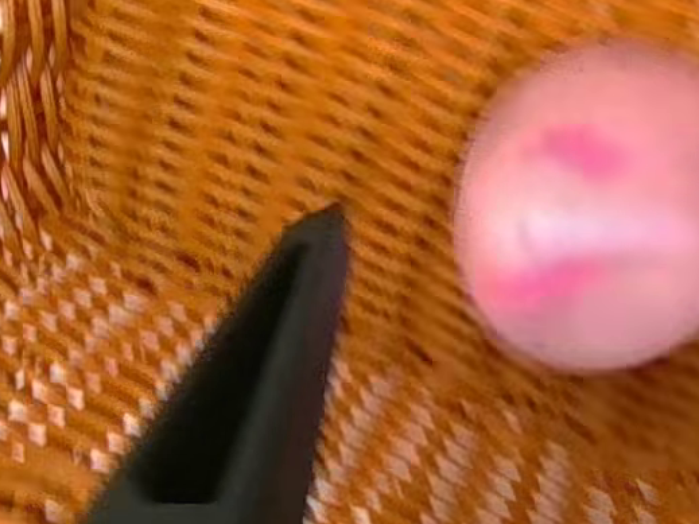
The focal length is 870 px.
The photo places point (107, 20) at a depth of 25.6 centimeters.
A string stretched from point (292, 152) to point (134, 174) would measure 4.9 centimeters.
The distance from the camera to point (556, 414) is 23.5 centimeters.
Point (134, 174) is at a depth of 26.3 centimeters.
Point (218, 90) has a depth from the camera of 24.9 centimeters.
From where the picture was taken, point (292, 152) is about 24.5 centimeters away.
